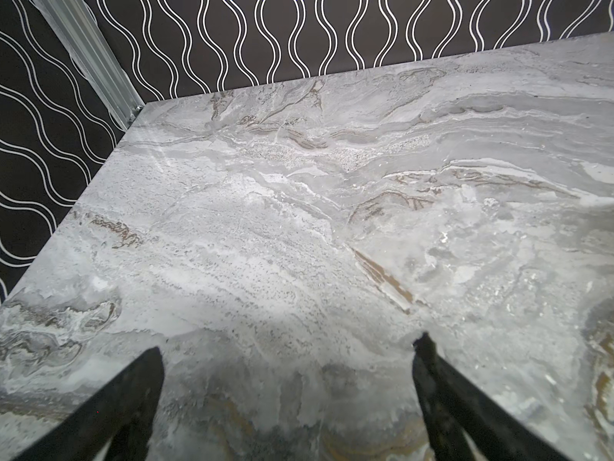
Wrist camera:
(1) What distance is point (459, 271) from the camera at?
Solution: Approximately 169 mm
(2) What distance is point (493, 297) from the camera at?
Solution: Approximately 157 mm
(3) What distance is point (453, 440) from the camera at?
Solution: Approximately 87 mm
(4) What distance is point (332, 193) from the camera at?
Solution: Approximately 220 mm
